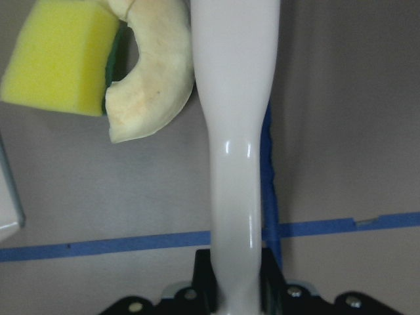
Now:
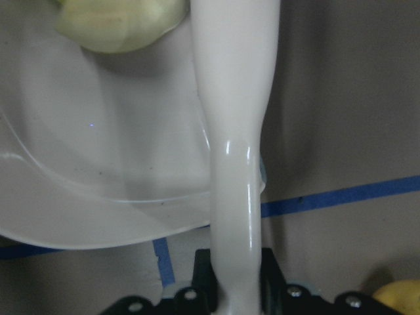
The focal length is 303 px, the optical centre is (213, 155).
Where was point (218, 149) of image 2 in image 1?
moved
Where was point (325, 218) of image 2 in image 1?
[87, 262]
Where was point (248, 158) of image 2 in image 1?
moved
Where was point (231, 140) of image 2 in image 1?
moved
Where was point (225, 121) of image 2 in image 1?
moved
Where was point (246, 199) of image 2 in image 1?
moved
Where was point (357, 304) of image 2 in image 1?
on the gripper
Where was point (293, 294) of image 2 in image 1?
on the gripper
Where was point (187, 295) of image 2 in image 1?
on the gripper
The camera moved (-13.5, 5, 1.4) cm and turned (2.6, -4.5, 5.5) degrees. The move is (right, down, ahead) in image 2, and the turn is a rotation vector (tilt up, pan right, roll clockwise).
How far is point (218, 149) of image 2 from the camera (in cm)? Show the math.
Match in image 1: it moved, so can't triangulate
Estimated depth ≈ 13.6 cm
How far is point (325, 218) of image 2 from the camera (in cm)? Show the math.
Match in image 1: (87, 262)
Lens distortion: small
With the camera's turn undone = (87, 262) rotated by (-2.6, 4.5, -5.5) degrees = (123, 285)
Shift in x = 123 − 325 = -202 px
Pixels from centre = 123 − 213 = -90 px
Depth = (focal length × move right − pixels from centre × move ahead) ÷ shift = (303 × (-13.5) − (-90) × 1.4) ÷ (-202) = (-4090.5 − (-126)) ÷ (-202) = -3964.5 ÷ (-202) = 19.6 cm
